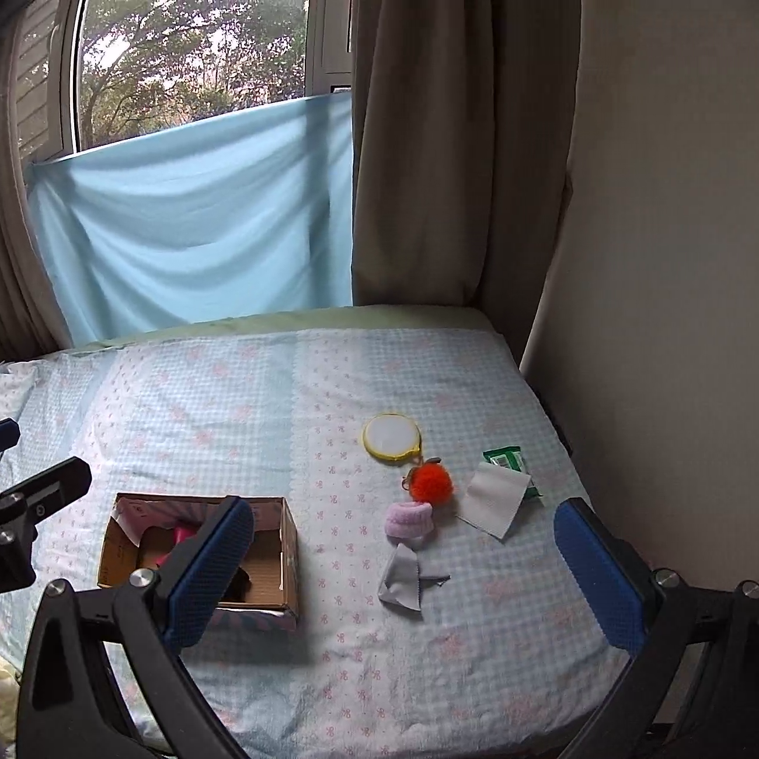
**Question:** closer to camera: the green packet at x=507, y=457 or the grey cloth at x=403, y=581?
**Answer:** That's the grey cloth.

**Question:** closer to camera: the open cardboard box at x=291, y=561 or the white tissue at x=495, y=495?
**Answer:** That's the open cardboard box.

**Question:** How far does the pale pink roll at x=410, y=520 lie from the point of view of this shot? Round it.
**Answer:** The camera is 53 cm from the pale pink roll at x=410, y=520.

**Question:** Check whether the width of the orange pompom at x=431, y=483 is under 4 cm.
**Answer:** No

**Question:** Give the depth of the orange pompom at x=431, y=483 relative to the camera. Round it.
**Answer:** Roughly 56 cm from the viewpoint.

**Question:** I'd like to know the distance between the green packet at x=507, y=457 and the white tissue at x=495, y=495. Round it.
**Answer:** My estimate is 9 cm.

